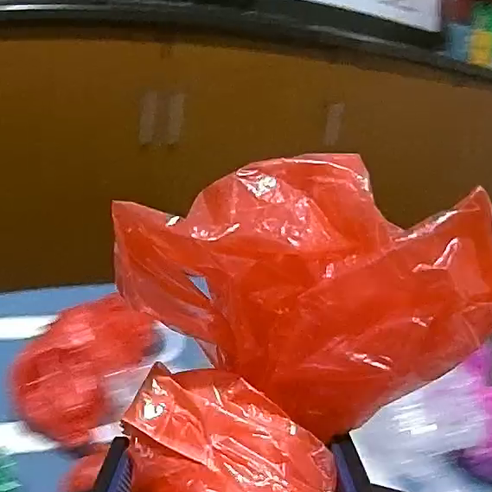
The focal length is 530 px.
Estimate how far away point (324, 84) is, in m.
1.114
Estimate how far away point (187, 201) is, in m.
1.151
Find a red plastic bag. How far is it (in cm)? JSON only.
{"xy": [333, 309], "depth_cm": 10.2}
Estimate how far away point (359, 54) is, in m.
1.105
